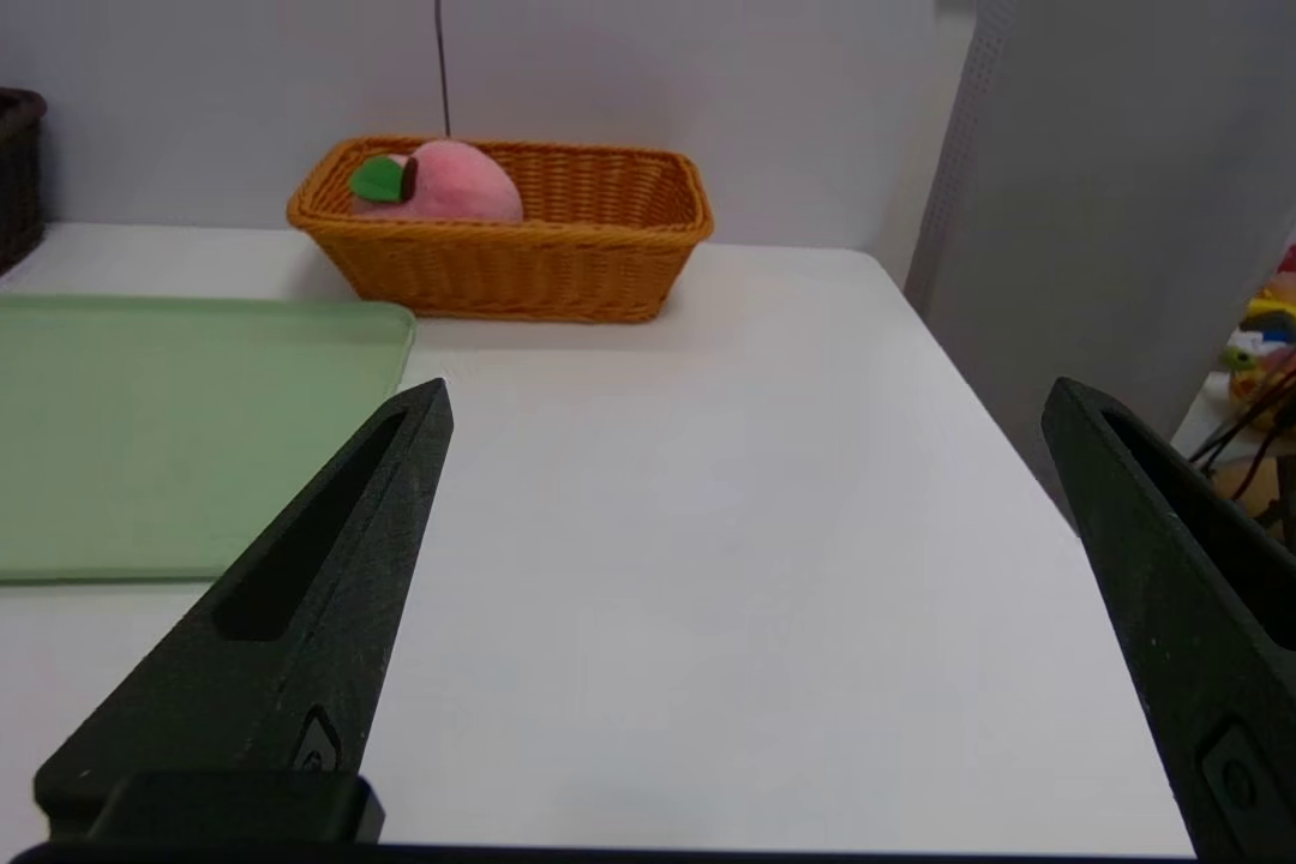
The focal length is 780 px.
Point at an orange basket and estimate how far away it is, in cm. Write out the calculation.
Location: (575, 270)
Edge pixels: (289, 220), (703, 240)
Size in the image = √((703 − 289)² + (240 − 220)²) = 414 px
Real size ≈ 27.1 cm
Depth = focal length × real size / size in the image = 780 × 27.1 / 414 = 51.1 cm
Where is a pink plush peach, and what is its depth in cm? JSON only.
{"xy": [437, 180], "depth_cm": 51.9}
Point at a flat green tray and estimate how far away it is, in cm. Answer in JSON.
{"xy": [84, 421], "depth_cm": 44.7}
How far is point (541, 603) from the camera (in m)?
0.374
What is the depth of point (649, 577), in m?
0.392
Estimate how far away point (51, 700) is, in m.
0.312
